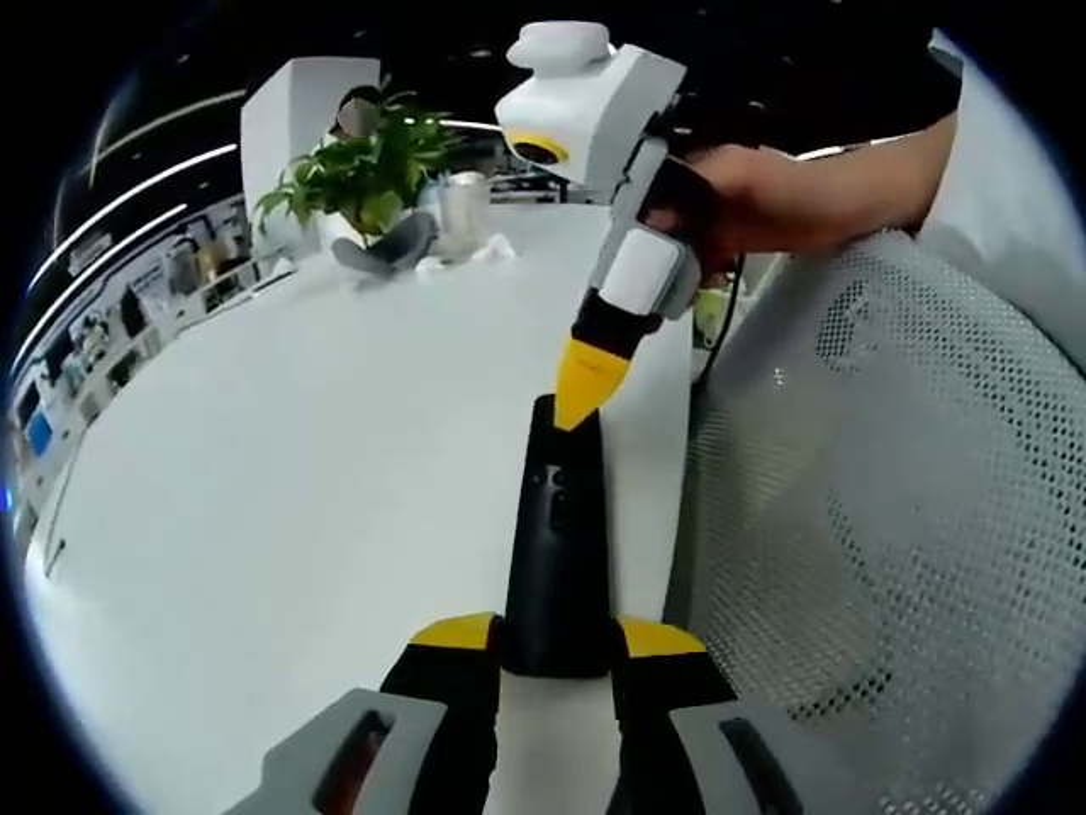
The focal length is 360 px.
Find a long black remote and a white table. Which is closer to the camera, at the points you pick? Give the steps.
Long black remote: pixel (555, 527), depth ≈ 14.0 cm
White table: pixel (289, 493), depth ≈ 16.7 cm
Comparison: 14.0 < 16.7
Closer to the camera: long black remote
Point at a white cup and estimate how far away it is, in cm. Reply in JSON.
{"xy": [464, 204], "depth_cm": 45.4}
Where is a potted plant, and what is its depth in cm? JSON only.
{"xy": [365, 170], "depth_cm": 38.1}
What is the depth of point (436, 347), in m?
0.286
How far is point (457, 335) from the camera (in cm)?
30.2
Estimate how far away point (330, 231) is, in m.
0.470
